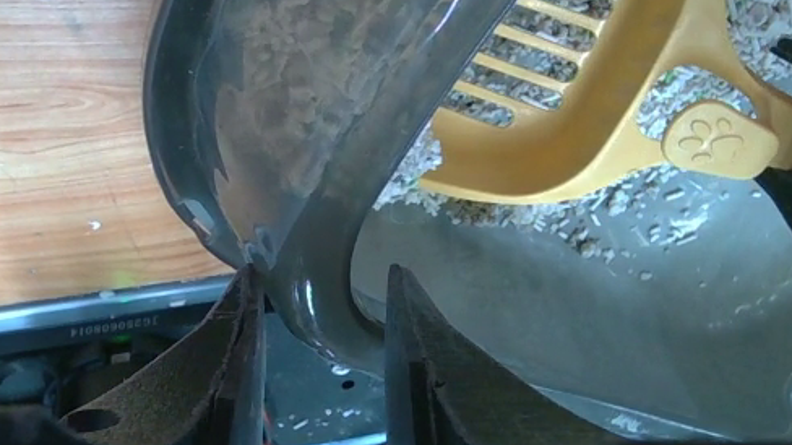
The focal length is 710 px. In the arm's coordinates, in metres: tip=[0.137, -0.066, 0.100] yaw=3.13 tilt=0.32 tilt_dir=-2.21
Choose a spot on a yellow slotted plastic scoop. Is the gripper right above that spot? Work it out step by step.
Yellow slotted plastic scoop: at (539, 161)
Where the gripper would land: (274, 75)
Error right in the picture ≈ 0.076 m
Error up in the picture ≈ -0.015 m
Picture right, in the arm's axes = (cos(yaw), sin(yaw)) = (cos(3.13), sin(3.13)) = (-1.000, 0.012)
Picture up, in the arm's axes = (-sin(yaw), cos(yaw)) = (-0.012, -1.000)
Move = error right · picture right + error up · picture up = 0.076 · (-1.000, 0.012) + (-0.015) · (-0.012, -1.000) = (-0.076, 0.016) m
New position = tip + move = (0.137, -0.066) + (-0.076, 0.016) = (0.061, -0.050) m
Length of the move = √((-0.076)² + 0.016²) = 0.078 m
Lined up (within 0.02 m)? 0.078 ≥ 0.02, so no
